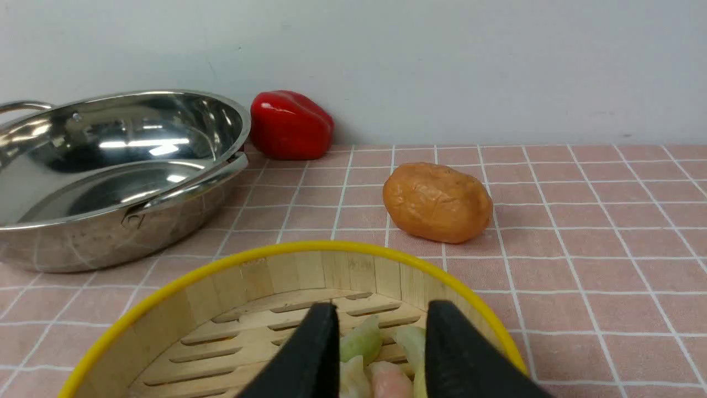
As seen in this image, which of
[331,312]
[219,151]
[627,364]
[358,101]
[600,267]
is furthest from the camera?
[358,101]

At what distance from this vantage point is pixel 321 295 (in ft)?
1.157

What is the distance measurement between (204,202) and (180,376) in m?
0.172

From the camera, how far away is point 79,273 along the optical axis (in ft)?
1.383

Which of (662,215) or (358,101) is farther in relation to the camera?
(358,101)

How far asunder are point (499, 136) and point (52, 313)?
476mm

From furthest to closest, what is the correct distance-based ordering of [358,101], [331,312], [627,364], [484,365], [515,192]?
[358,101] → [515,192] → [627,364] → [331,312] → [484,365]

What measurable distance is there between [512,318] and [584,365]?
5.4 centimetres

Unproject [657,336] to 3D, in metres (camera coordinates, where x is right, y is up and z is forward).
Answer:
(0.188, -0.083, 0.324)

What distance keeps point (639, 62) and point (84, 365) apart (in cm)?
55.3

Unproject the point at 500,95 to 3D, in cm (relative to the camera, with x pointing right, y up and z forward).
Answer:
(15.2, 12.5, 56.0)

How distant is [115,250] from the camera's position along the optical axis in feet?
1.317

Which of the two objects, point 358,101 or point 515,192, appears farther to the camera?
point 358,101

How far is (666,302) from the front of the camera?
34.8cm

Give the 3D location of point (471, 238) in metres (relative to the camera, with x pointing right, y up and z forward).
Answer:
(0.088, -0.025, 0.412)

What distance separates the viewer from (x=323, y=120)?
567mm

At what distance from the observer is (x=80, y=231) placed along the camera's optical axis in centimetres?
37.0

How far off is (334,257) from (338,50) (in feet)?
0.952

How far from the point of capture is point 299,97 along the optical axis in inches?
22.22

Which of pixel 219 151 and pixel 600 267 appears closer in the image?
pixel 600 267

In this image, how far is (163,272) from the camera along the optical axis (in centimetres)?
41.7

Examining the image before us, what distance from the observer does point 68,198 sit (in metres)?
0.518

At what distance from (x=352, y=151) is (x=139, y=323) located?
351 millimetres
